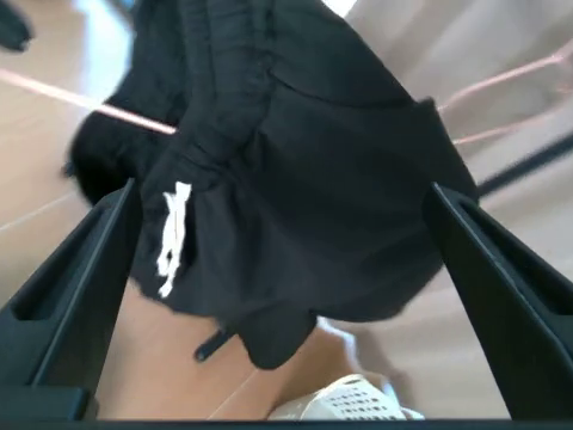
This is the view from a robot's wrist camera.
What is the depth value of the point at column 568, row 40?
Answer: Estimated at 0.626 m.
Is the point at column 307, row 368 or the point at column 511, row 140 the nearer one?
Answer: It's the point at column 511, row 140.
Quick one: depth of the point at column 116, row 366?
Answer: I'd estimate 1.055 m.
the depth at the point at column 464, row 97?
Answer: About 0.757 m from the camera.
Which lies at a shorter distance from the camera: the point at column 182, row 400 or the point at column 559, row 200?
Answer: The point at column 559, row 200.
What is the true 3D distance from the point at column 182, row 400 to the point at column 116, row 366?
Answer: ~0.216 m
The point at column 511, row 140 and the point at column 559, row 200: distance?
Answer: Roughly 0.129 m in a straight line.
